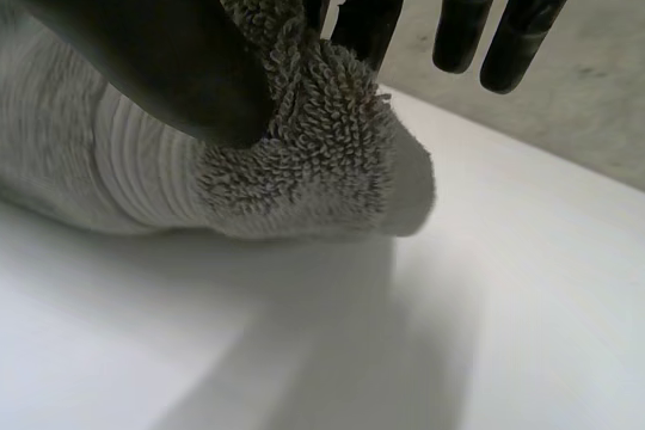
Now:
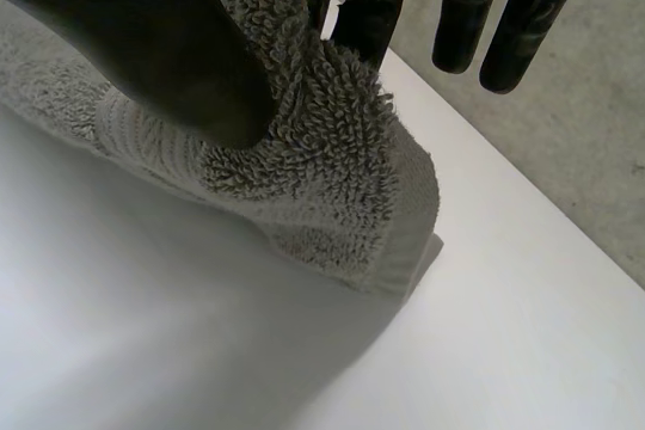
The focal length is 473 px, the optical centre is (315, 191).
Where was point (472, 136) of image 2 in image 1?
[413, 104]
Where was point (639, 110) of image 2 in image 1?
[563, 15]
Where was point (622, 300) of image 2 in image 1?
[629, 204]
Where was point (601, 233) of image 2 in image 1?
[577, 151]
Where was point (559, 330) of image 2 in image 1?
[586, 246]
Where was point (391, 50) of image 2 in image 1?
hidden
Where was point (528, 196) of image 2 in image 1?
[492, 140]
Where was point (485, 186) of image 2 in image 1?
[446, 141]
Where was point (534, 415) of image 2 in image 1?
[608, 339]
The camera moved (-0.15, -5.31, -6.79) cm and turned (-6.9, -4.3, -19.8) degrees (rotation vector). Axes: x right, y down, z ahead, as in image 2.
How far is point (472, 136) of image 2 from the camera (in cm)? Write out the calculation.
Match in image 1: (413, 104)
Lens distortion: small
With the camera's turn undone = (413, 104) rotated by (6.9, 4.3, 19.8) degrees = (488, 89)
Parallax in y = 89 - 136 = -47 px
Pixels from centre = 89 - 191 = -102 px
Depth = (focal length * move down - pixels from centre * move ahead) / parallax = (473 * (-5.31) - (-102) * (-6.79)) / (-47) = (-2511.63 - 692.58) / (-47) = -3204.21 / (-47) = 68.2 cm
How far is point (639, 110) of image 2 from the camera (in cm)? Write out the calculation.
Match in image 1: (563, 15)
Lens distortion: small
With the camera's turn undone = (563, 15) rotated by (6.9, 4.3, 19.8) degrees = (682, 50)
Parallax in y = 50 - 110 = -60 px
Pixels from centre = 50 - 191 = -141 px
Depth = (focal length * move down - pixels from centre * move ahead) / parallax = (473 * (-5.31) - (-141) * (-6.79)) / (-60) = (-2511.63 - 957.39) / (-60) = -3469.02 / (-60) = 57.8 cm
